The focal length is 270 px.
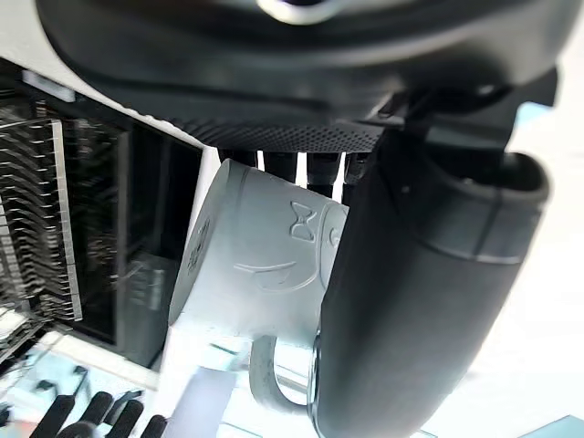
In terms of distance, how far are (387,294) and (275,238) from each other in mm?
50

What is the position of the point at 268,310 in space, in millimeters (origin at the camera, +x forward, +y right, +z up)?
(92, -13, -27)

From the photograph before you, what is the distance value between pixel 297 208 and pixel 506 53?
66 mm

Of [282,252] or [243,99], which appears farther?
[282,252]

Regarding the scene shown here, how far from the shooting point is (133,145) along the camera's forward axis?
1.207 feet

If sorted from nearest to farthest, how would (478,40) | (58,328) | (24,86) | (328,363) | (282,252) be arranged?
(478,40)
(328,363)
(282,252)
(24,86)
(58,328)

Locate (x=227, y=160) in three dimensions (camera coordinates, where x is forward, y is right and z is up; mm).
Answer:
(96, -28, 25)

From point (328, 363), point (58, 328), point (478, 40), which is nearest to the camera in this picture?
point (478, 40)

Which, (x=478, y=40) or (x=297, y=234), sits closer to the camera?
(x=478, y=40)

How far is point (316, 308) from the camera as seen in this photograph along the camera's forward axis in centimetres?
9.3

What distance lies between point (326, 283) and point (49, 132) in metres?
0.480

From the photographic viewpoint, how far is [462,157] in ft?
0.139

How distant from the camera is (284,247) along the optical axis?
0.304 ft

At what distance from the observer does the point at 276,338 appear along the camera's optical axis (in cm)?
10.0

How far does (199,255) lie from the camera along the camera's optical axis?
0.307 ft

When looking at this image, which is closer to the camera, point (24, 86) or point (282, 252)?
point (282, 252)

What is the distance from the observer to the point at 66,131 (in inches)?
14.54

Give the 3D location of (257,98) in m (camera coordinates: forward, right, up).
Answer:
(0.048, -0.009, 0.023)

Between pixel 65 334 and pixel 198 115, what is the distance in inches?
34.38

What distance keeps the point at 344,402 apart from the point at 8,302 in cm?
86.8

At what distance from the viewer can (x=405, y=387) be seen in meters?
0.058

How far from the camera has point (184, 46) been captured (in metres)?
0.041

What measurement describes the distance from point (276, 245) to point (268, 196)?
0.054 ft
